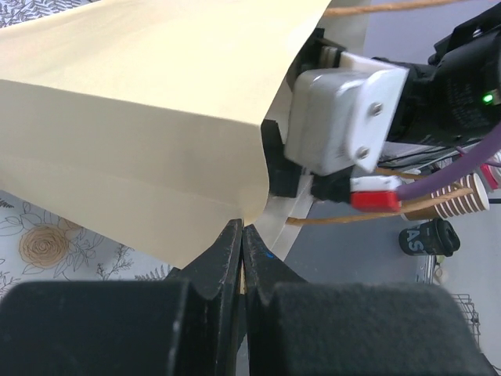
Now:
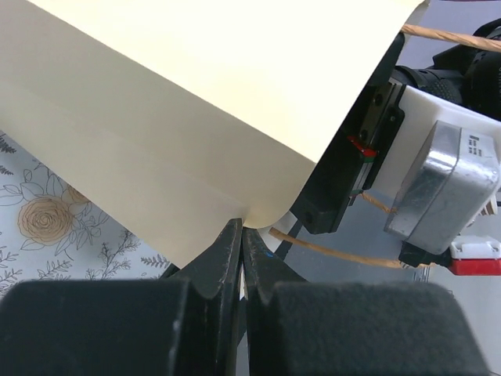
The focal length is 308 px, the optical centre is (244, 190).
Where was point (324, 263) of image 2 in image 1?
[319, 271]
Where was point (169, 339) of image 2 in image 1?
on the gripper
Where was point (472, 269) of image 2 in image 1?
moved
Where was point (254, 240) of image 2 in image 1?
on the gripper
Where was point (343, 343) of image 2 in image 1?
on the gripper
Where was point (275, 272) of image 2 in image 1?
on the gripper
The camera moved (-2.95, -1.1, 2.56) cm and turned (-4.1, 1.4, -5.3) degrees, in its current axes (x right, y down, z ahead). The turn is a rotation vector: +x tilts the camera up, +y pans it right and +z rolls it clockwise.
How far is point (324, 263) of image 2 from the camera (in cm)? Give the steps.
Same point in image 1: (319, 271)
Lens distortion: small
Without the rotation = (319, 271) rotated by (4.1, -1.4, 5.3) degrees = (303, 254)
Parallax in x = 303 − 324 = -21 px
Pixels from centre = 303 − 244 = 59 px
Depth = (focal length × move right − pixels from centre × move ahead) / parallax = (308 × (-2.95) − 59 × 2.56) / (-21) = (-908.6 − 151.04) / (-21) = -1059.64 / (-21) = 50.5 cm
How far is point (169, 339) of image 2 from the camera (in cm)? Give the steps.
Same point in image 1: it moves with the camera, so can't triangulate
Depth ≈ 3.0 cm
